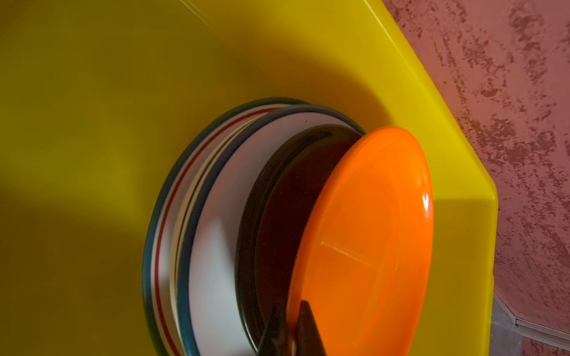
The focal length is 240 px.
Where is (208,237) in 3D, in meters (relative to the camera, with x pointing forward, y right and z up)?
(0.109, -0.035, -0.025)

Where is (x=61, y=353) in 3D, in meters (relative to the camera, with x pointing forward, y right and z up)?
(0.117, -0.107, -0.079)

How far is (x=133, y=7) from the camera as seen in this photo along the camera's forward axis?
141 millimetres

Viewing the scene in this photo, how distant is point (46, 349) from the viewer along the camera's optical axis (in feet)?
0.375

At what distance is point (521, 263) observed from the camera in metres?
0.395

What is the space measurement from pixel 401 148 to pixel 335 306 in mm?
93

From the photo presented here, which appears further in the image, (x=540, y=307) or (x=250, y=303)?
(x=540, y=307)

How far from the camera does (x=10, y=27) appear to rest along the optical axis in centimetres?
11.2

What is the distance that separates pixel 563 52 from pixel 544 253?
1.072 feet

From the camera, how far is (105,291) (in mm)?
128

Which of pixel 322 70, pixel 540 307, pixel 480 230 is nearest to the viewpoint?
pixel 322 70

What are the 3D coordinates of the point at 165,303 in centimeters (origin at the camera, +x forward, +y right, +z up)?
(11.6, -5.7, -5.6)

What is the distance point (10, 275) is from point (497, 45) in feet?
1.001

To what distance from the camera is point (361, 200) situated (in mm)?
138

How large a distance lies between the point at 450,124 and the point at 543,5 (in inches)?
2.97

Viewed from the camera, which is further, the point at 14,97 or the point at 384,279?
the point at 384,279

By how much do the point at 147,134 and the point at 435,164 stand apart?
223mm

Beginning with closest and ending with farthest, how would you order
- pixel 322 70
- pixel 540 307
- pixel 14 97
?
pixel 14 97 < pixel 322 70 < pixel 540 307

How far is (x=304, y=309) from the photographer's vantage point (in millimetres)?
87

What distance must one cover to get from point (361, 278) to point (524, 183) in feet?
0.789

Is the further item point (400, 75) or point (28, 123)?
point (400, 75)

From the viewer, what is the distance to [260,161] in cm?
12.6

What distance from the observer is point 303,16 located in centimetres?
13.3
